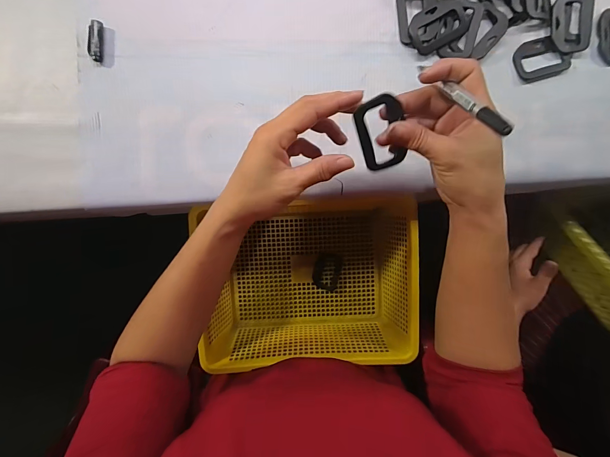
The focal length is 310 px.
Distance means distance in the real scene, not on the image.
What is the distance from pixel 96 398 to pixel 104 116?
11.19 inches

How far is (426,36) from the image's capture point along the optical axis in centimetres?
34.6

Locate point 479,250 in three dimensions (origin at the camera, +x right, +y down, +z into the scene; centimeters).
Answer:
(15.8, 2.0, 28.2)

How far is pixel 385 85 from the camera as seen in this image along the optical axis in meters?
0.35

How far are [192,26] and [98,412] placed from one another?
38.9 cm

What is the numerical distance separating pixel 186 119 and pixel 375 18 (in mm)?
239

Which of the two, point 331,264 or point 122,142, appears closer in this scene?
point 122,142

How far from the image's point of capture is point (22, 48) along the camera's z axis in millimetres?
337

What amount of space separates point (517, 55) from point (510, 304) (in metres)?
0.28

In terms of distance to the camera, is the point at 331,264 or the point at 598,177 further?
the point at 331,264

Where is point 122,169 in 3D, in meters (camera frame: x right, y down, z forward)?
(-0.198, -0.065, 0.339)

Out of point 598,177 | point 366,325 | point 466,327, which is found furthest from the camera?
point 366,325

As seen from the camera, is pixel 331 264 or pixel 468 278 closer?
pixel 468 278

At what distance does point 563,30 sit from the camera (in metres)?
0.35

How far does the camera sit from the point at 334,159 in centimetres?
24.9

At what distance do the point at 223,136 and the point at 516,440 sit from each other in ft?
1.27

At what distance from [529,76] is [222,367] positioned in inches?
20.69

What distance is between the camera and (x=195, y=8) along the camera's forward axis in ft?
1.11

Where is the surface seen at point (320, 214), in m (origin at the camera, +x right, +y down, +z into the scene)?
(0.025, -0.022, 0.498)

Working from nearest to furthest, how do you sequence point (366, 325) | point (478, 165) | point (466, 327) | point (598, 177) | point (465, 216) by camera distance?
point (478, 165), point (465, 216), point (466, 327), point (598, 177), point (366, 325)

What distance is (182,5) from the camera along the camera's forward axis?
13.33 inches

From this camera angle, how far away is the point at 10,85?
1.103 feet

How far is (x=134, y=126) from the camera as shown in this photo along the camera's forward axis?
0.34 metres
